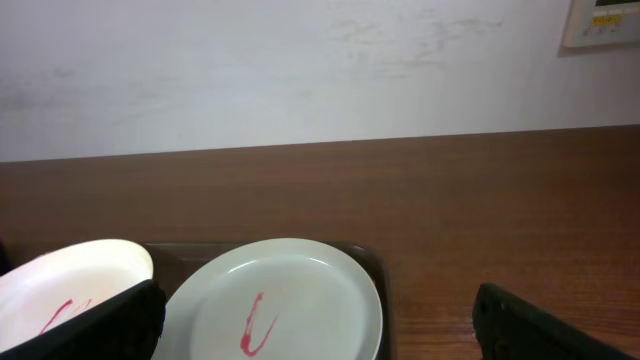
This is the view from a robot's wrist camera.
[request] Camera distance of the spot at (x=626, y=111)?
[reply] Around 22.1 in.
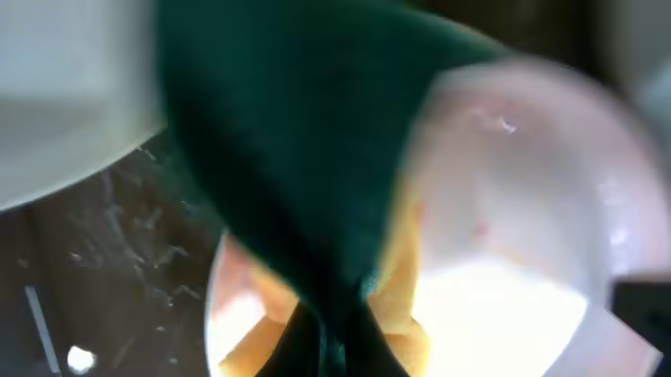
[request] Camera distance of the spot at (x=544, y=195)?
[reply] Around 5.8 in.
